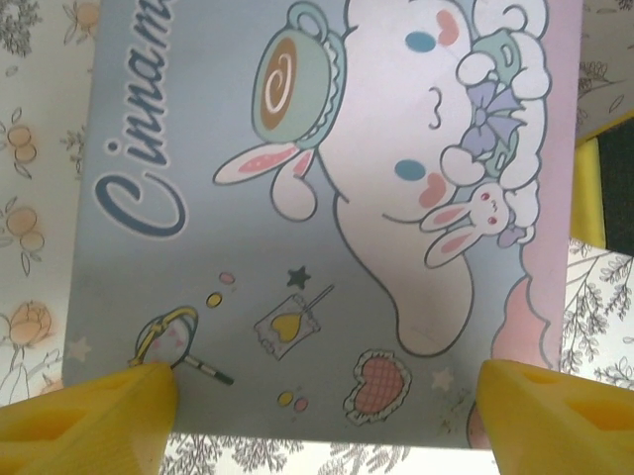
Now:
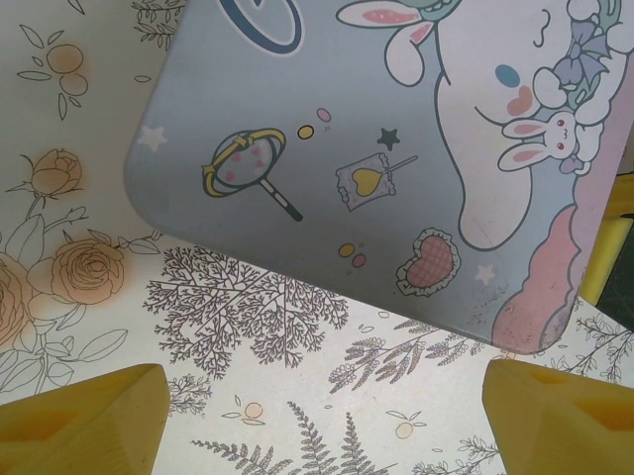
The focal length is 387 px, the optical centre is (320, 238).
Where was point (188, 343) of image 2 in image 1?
[172, 461]
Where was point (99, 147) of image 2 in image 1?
[62, 293]
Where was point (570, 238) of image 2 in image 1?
moved
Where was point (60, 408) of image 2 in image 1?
on the gripper
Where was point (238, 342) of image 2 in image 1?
[219, 453]
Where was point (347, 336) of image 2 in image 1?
hidden
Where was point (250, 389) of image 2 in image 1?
out of view
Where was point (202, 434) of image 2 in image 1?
out of view
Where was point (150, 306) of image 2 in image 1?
hidden
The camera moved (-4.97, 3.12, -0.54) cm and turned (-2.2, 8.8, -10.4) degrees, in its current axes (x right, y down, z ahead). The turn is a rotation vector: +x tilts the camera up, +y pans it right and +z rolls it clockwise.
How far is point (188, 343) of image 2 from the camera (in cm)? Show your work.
In image 1: (172, 461)
Lens distortion: small
With the camera's turn undone = (172, 461) rotated by (2.2, -8.8, 10.4) degrees = (63, 422)
Parallax in x = 63 − 188 = -125 px
Pixels from centre = 63 − 320 = -257 px
Depth = (focal length × move right − pixels from centre × move ahead) / parallax = (387 × (-4.97) − (-257) × (-0.54)) / (-125) = (-1923.39 − 138.78) / (-125) = -2062.17 / (-125) = 16.5 cm
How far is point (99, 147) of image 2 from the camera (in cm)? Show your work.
In image 1: (62, 293)
Lens distortion: small
With the camera's turn undone = (62, 293) rotated by (2.2, -8.8, 10.4) degrees = (-39, 225)
Parallax in x = -39 − 99 = -138 px
Pixels from centre = -39 − 320 = -359 px
Depth = (focal length × move right − pixels from centre × move ahead) / parallax = (387 × (-4.97) − (-359) × (-0.54)) / (-138) = (-1923.39 − 193.86) / (-138) = -2117.25 / (-138) = 15.3 cm
